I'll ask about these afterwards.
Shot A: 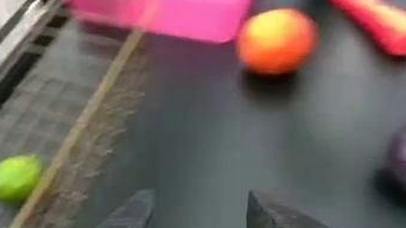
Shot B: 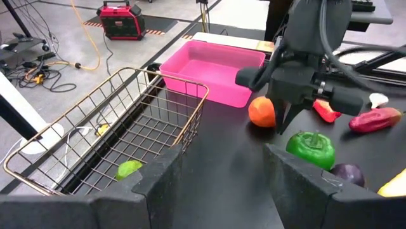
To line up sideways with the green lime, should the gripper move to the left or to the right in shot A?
Left.
